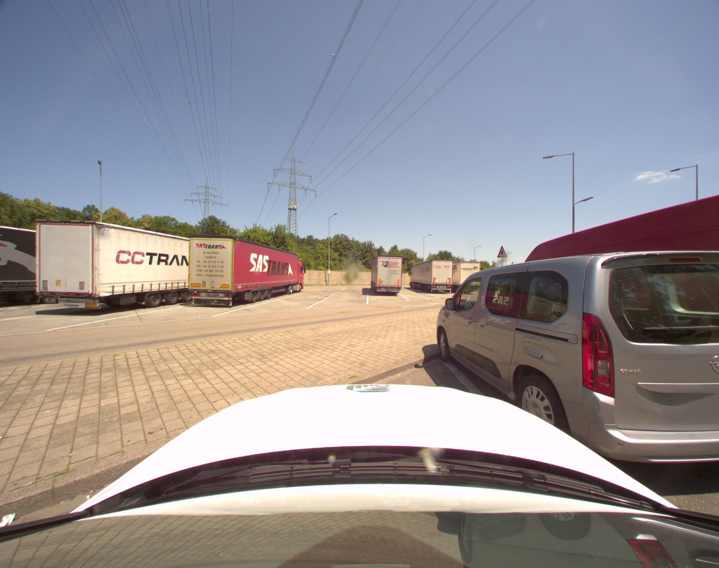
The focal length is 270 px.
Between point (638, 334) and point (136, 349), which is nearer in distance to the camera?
point (638, 334)

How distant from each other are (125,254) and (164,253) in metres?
2.44

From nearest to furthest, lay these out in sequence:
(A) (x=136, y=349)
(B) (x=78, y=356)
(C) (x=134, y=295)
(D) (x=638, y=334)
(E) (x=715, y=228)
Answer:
(D) (x=638, y=334) < (E) (x=715, y=228) < (B) (x=78, y=356) < (A) (x=136, y=349) < (C) (x=134, y=295)

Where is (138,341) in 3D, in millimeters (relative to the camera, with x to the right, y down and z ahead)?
(-5721, 1473, 6811)

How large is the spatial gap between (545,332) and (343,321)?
8.32 metres

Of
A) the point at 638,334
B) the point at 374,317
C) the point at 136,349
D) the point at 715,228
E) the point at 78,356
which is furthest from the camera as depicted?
the point at 374,317

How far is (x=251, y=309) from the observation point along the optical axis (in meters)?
14.8

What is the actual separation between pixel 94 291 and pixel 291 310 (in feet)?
27.1

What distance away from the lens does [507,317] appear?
299cm

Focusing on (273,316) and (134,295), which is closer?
(273,316)

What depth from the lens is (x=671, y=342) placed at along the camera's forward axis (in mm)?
1969

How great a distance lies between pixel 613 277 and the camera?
210 cm

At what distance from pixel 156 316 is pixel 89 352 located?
7.05 metres

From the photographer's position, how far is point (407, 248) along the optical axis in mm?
74934

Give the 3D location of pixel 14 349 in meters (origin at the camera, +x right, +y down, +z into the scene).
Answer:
(-8.22, 1.56, 6.32)

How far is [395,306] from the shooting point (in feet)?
55.0

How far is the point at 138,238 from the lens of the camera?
44.0 feet

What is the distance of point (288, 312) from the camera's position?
13.9 metres

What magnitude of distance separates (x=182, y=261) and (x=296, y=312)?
338 inches

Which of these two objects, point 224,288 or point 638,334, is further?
point 224,288

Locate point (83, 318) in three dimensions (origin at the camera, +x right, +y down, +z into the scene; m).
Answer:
(-11.70, 1.48, 11.21)

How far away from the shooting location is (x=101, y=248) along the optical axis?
11.6 meters

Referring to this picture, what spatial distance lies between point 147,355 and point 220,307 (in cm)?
1112
